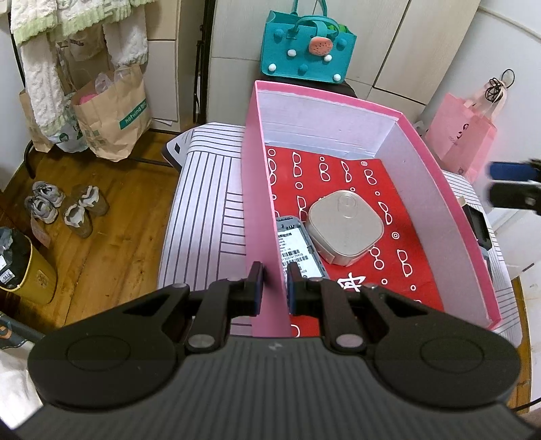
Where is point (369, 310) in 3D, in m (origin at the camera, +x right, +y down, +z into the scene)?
(0.033, 0.035, 0.078)

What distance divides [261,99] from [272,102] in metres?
0.013

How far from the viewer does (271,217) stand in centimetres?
14.4

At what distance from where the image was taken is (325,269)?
0.821 ft

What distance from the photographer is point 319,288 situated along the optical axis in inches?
3.77

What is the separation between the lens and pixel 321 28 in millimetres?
638

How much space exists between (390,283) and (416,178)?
137mm

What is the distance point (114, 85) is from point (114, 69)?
0.531 feet

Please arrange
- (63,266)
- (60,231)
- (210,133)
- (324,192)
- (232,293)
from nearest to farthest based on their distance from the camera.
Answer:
(232,293)
(324,192)
(210,133)
(63,266)
(60,231)

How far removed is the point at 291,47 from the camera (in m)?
0.686

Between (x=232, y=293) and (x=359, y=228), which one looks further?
(x=359, y=228)

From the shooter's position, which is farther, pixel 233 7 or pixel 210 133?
pixel 233 7

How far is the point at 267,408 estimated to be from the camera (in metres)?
0.039

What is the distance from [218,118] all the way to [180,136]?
784mm

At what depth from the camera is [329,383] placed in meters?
0.046

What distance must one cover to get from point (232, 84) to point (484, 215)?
1001 mm

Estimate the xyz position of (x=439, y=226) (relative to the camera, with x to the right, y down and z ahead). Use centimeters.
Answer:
(19.1, 2.1, 24.3)

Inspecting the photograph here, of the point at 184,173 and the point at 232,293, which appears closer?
the point at 232,293

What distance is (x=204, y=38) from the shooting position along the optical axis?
82.7cm

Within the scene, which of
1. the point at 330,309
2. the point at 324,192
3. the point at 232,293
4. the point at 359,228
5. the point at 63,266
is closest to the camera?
the point at 330,309

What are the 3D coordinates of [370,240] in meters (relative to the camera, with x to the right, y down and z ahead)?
(0.102, 0.033, 0.250)

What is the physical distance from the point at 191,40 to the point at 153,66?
0.212m

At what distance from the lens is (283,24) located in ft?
2.012
